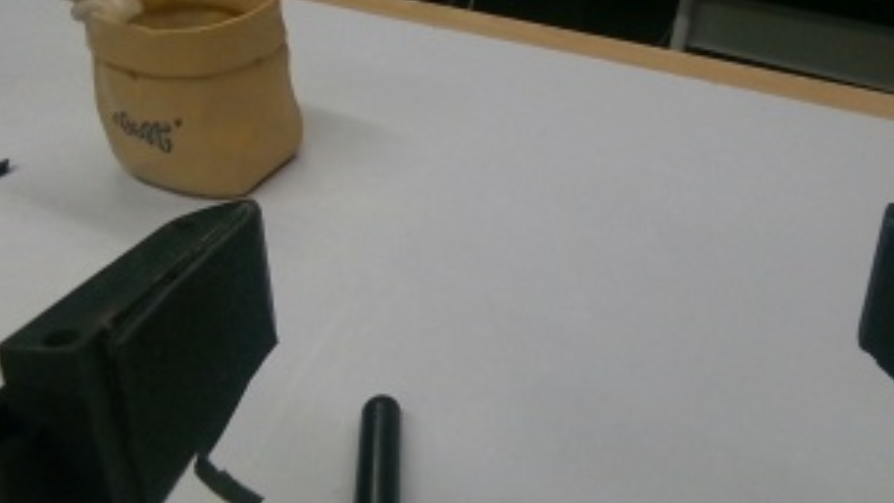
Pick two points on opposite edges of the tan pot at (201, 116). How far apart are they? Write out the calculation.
True size ~ 7.8 cm
Edge pixels: (97, 102), (285, 71)
Size in the image = sqrt((285 - 97)**2 + (102 - 71)**2) = 191 px
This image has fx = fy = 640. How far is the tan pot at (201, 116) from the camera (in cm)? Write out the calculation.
Distance = focal length * true size / size in the image = 640 * 7.8 / 191 = 26.1 cm
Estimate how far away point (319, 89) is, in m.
0.373
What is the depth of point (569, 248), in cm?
26.3
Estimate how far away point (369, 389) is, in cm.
20.0
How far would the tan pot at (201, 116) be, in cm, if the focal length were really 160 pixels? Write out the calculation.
Distance = focal length * true size / size in the image = 160 * 7.8 / 191 = 6.5 cm
